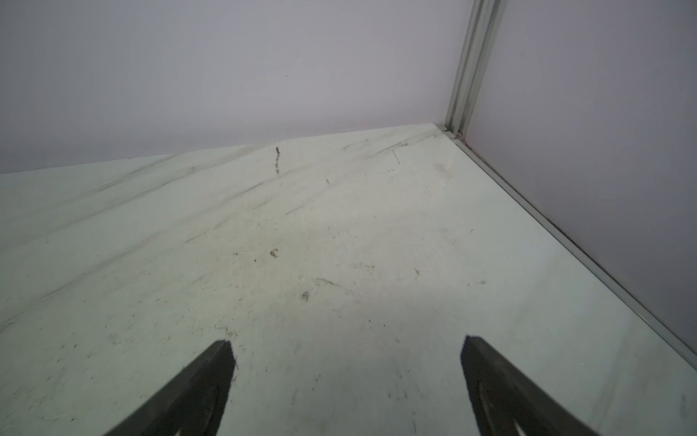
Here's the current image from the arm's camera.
### Need to know the nearer one: the spot at [528, 264] or the spot at [152, 122]. Reply in plain English.
It looks like the spot at [528, 264] is nearer.

### The spot at [538, 53] is how far from the camera? Reply in plain English.
Roughly 31.7 cm.

### Q: distance between the spot at [157, 223] and the spot at [95, 389]? Reply in plain English.
Just about 15.4 cm.

### I'd like the distance from the camera to the spot at [95, 389]. Reply in plain English.
The spot at [95, 389] sits about 16.2 cm away.

